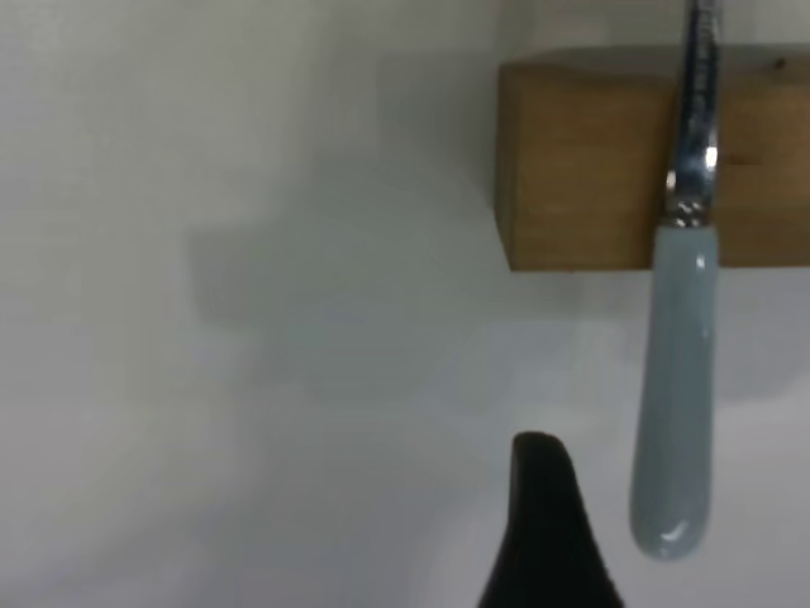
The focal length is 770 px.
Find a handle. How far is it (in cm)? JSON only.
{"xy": [673, 443], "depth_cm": 12.6}
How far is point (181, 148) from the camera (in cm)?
16.4
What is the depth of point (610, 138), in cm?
12.4
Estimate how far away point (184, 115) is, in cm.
16.1
